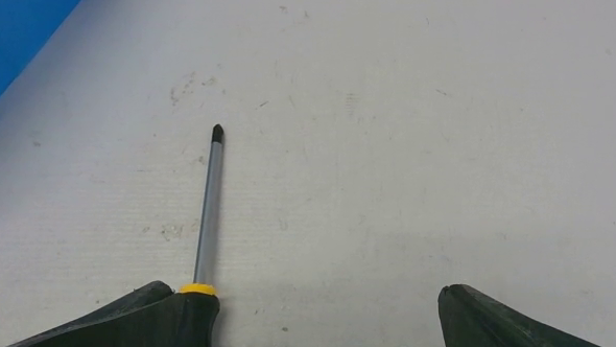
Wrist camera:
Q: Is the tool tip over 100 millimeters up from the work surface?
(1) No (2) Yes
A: (1) No
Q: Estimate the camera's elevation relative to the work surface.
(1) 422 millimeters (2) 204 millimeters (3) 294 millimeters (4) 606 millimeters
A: (2) 204 millimeters
